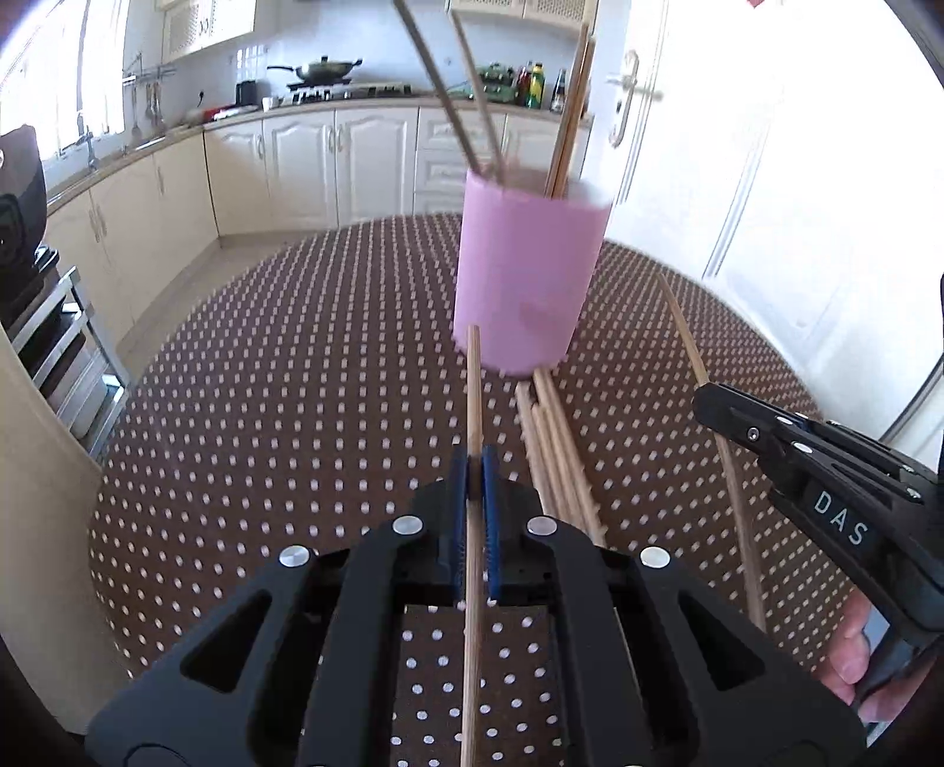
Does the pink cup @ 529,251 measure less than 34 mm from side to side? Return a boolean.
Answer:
false
